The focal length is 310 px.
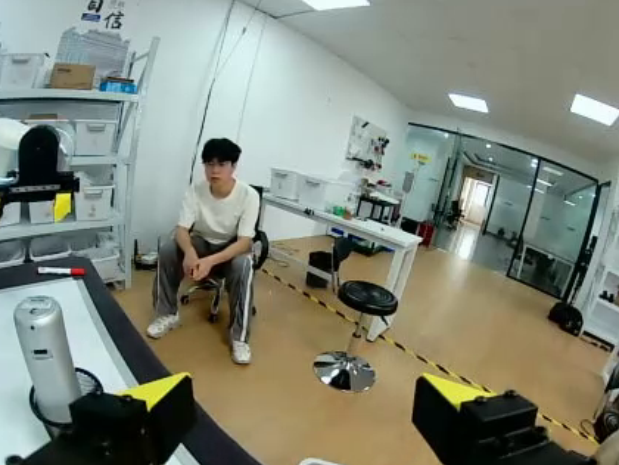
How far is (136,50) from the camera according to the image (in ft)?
6.19

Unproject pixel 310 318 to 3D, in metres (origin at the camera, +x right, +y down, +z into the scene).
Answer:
(0.008, 0.644, 2.286)

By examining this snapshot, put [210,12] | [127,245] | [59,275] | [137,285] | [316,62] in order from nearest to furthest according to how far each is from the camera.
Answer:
[59,275] < [127,245] < [137,285] < [210,12] < [316,62]

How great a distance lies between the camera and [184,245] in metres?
1.51

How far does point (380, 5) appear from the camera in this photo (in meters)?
2.27

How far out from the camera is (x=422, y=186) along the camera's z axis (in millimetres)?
5775

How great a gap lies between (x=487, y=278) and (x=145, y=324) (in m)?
4.95

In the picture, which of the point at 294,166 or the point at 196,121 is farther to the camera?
the point at 294,166

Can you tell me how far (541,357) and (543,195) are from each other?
384.9 cm

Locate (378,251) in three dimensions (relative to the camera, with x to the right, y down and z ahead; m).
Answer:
(1.035, 0.277, 4.605)

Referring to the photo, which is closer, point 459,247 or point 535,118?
point 535,118

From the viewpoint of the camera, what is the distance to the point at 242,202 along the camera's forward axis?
1.72 metres

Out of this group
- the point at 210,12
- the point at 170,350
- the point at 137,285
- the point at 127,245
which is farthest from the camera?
the point at 210,12

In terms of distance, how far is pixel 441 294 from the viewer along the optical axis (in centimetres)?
336.3

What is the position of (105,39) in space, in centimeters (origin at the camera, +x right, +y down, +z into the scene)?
(-140.5, -143.2, 152.8)

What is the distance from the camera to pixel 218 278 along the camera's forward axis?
6.446ft

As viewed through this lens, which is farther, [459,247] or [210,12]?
[459,247]

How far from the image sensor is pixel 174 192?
2599 mm

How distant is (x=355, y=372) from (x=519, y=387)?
4.401 feet

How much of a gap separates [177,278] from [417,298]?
2401mm

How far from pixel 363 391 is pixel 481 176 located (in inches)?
209.50

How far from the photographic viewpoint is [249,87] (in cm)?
289.8

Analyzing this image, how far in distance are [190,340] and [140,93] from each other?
1.60 m
